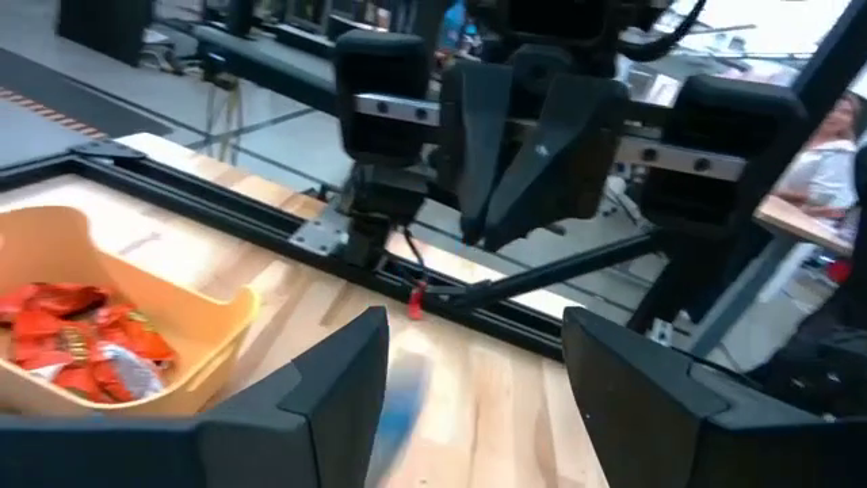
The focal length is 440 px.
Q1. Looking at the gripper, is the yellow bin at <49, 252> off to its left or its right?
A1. Left.

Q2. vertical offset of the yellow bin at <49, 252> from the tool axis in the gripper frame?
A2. Down by 6.8cm.

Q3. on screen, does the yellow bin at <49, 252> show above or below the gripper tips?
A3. Above.

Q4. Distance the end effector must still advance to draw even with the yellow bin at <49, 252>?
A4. Approx. 23.0cm.

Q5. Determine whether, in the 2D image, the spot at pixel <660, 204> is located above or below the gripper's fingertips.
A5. Above.

